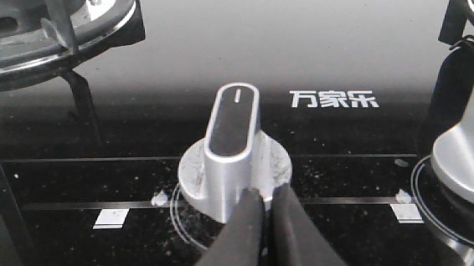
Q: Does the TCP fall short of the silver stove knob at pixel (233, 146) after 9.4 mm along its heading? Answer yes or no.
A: Yes.
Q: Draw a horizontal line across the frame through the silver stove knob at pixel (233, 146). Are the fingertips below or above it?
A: Below.
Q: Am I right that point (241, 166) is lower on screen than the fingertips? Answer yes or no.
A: No.
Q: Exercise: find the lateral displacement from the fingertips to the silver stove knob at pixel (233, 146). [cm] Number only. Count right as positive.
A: -1.1
